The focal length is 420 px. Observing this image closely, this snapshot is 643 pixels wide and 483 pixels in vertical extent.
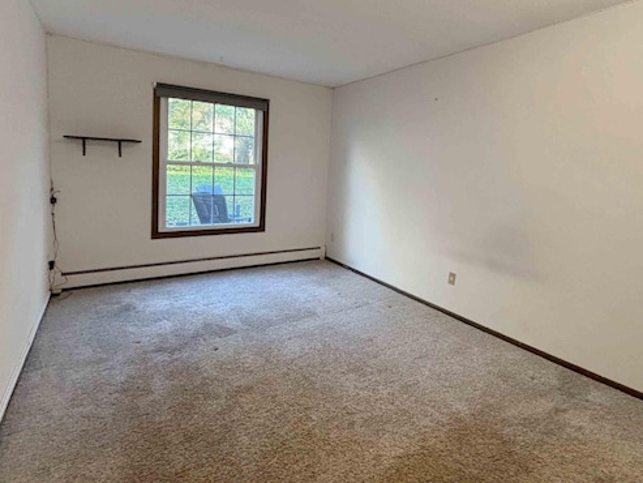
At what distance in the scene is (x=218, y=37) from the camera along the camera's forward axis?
374cm

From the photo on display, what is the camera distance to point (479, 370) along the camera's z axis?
9.24ft

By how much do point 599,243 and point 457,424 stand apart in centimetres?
156

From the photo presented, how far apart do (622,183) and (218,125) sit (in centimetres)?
404

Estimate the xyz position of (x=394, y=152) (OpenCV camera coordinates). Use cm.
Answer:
(80, -96, 452)

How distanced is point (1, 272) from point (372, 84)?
12.7 feet

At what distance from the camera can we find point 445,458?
1.91 metres

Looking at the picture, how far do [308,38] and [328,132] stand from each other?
82.1 inches

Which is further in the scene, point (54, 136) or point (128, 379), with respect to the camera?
point (54, 136)

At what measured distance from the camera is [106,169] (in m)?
4.37

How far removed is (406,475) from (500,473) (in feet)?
1.41

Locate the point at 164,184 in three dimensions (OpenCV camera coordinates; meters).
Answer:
(-1.67, -0.61, 4.73)

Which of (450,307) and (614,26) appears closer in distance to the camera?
(614,26)

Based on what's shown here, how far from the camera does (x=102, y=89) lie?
4233 millimetres

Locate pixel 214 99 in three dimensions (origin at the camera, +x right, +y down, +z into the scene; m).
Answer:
(-1.15, -1.54, 4.77)

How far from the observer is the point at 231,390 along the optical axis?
8.16 ft

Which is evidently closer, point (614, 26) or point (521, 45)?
point (614, 26)

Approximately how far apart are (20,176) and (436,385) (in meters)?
2.89

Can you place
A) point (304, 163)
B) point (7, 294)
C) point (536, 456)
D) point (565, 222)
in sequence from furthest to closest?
point (304, 163)
point (565, 222)
point (7, 294)
point (536, 456)

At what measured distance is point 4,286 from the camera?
2.35m

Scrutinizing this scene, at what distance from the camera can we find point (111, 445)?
6.55ft

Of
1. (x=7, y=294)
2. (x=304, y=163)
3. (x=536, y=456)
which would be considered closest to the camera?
(x=536, y=456)

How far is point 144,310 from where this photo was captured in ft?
12.4
